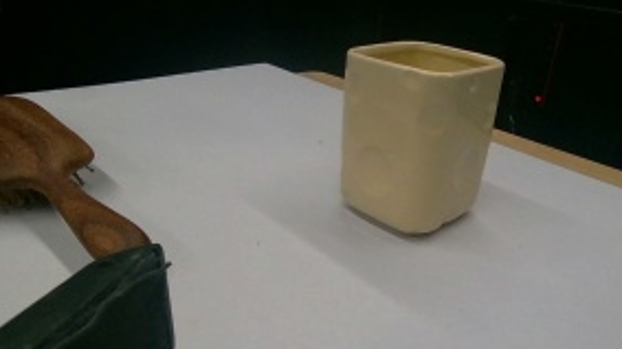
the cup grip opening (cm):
9.6
